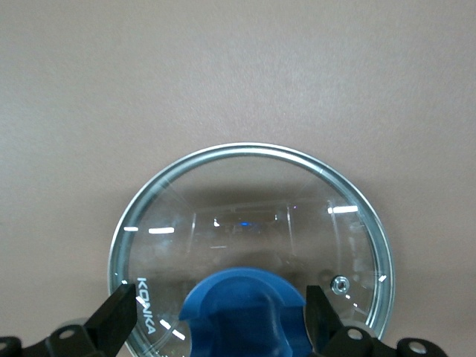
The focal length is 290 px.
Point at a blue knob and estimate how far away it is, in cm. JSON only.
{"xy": [245, 312], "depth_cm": 14.3}
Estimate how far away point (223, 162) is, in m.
0.17
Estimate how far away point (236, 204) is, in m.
0.17
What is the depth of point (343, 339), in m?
0.10
